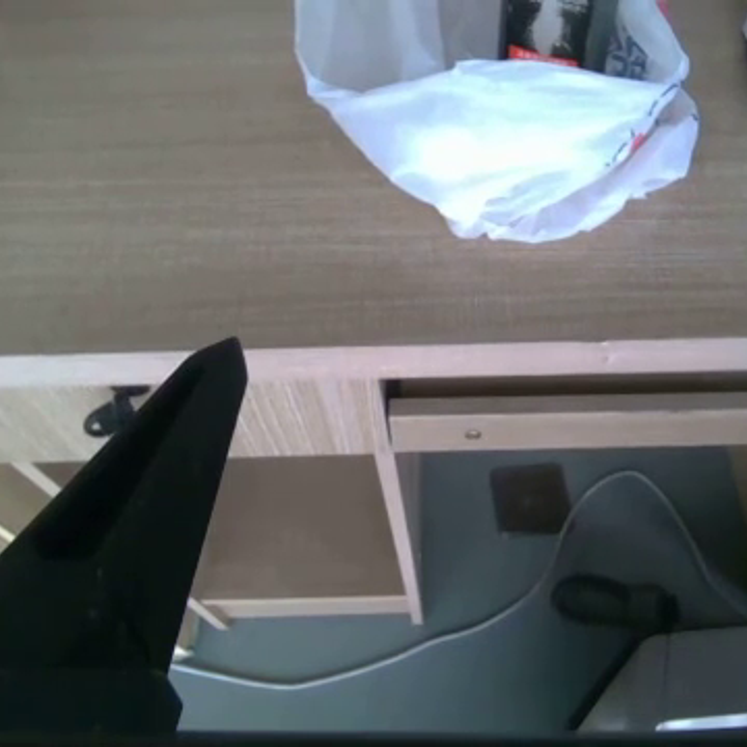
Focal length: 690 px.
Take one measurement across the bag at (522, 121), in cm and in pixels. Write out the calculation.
Physical size ≈ 19.9 cm
Edges: (337, 121), (696, 121)
Size in pixels = 696 - 337 = 359 px
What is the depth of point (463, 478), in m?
1.029
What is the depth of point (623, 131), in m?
0.342
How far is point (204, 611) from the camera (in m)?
0.841
